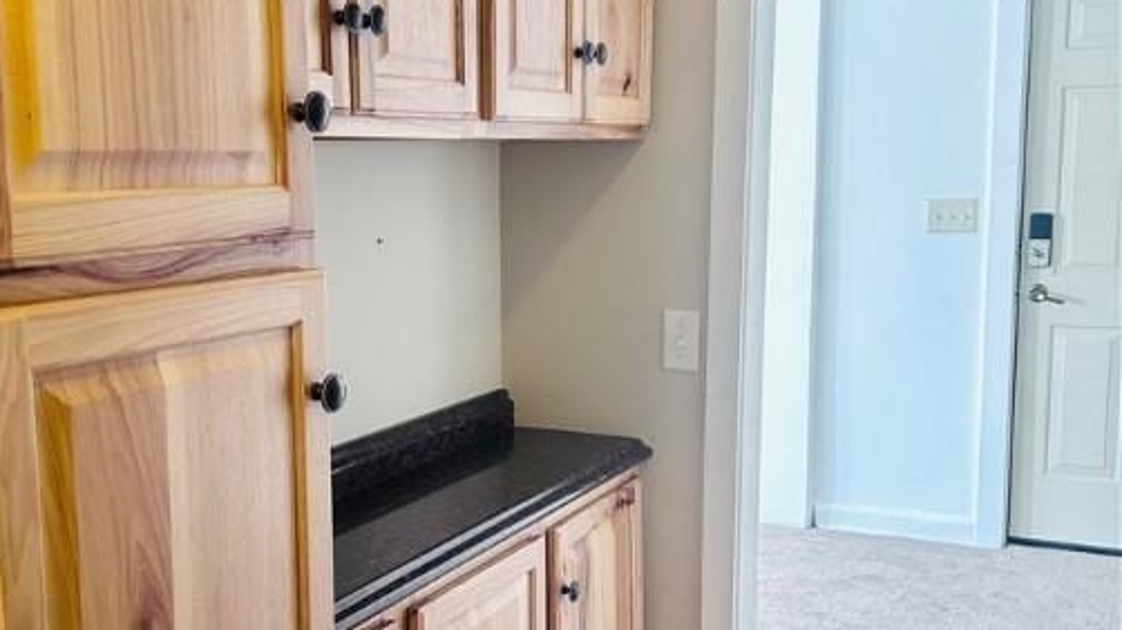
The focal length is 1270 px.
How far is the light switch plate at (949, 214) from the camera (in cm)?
457.4
